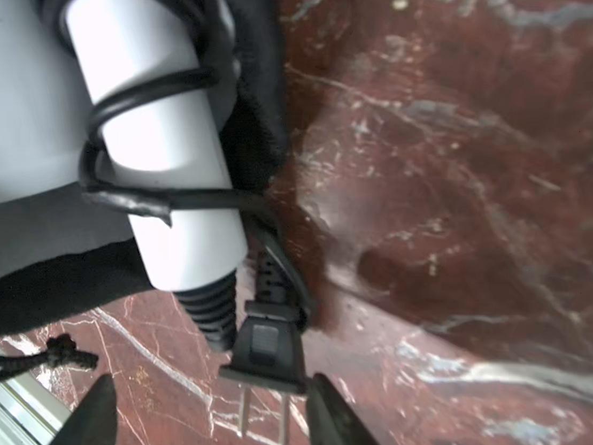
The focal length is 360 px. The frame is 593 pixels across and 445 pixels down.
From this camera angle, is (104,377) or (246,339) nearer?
(104,377)

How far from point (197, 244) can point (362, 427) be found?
5.3cm

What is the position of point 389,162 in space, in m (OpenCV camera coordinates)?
(0.025, -0.016, 0.112)

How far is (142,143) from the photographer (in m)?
0.084

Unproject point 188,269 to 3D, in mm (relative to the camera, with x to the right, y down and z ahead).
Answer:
(-31, 12, 98)

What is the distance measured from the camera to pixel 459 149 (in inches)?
4.16

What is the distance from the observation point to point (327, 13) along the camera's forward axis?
10.2 cm

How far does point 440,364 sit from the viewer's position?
0.128m

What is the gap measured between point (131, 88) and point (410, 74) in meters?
0.073

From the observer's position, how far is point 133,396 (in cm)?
19.3

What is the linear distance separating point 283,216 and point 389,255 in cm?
3.4

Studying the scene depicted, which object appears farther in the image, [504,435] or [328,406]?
[504,435]

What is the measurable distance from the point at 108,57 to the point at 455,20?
0.085m

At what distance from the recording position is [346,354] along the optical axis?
0.452 feet

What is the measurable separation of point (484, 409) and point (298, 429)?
6.6cm

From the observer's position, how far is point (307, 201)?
12.3cm

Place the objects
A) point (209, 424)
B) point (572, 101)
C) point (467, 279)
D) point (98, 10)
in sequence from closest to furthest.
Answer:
point (98, 10) → point (572, 101) → point (467, 279) → point (209, 424)

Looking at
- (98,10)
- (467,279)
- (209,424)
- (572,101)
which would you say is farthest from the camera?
(209,424)

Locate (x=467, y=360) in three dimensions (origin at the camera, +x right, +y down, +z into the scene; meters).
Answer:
(0.047, 0.037, 0.125)

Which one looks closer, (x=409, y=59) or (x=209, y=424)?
(x=409, y=59)

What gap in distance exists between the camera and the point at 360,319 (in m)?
0.131

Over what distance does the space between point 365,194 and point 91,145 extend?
0.081 m

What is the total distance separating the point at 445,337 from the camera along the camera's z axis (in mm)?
125
